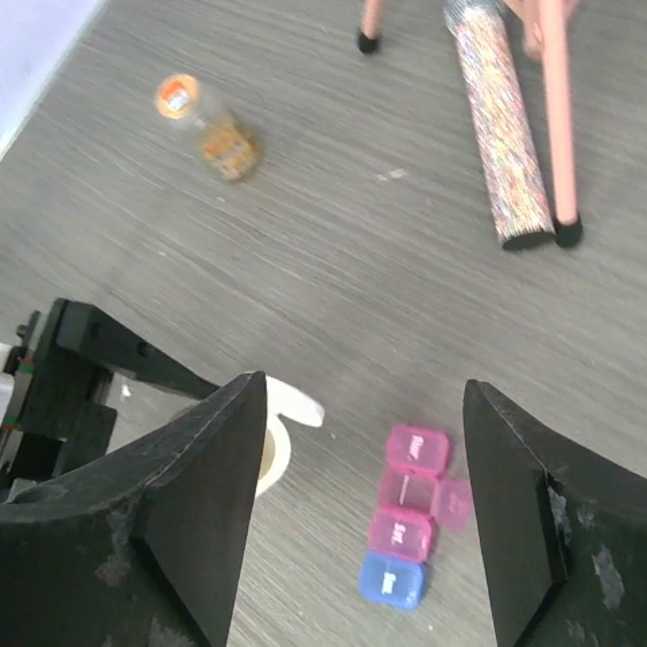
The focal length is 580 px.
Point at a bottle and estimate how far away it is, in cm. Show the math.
Pixel: (190, 104)
Edge pixels: (167, 80), (253, 171)
Span in the image = √((253 − 167)² + (171 − 80)²) = 125 px
Actual span ≈ 10.0 cm
Depth = focal length × actual span / span in the image = 580 × 10.0 / 125 = 46.4 cm
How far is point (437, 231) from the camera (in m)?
0.452
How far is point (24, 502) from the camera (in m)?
0.070
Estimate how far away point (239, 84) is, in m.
0.553
